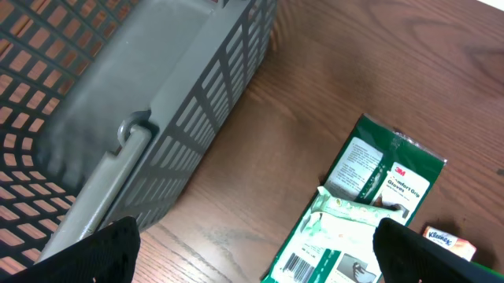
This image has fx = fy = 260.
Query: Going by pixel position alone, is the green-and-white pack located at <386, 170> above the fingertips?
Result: yes
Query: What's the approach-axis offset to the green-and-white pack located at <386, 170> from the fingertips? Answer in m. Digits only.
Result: 0.252
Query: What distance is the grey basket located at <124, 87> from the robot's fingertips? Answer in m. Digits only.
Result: 0.392
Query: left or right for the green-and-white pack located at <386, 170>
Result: right
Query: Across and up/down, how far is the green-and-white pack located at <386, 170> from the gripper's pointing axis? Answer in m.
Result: right 0.197, down 0.132
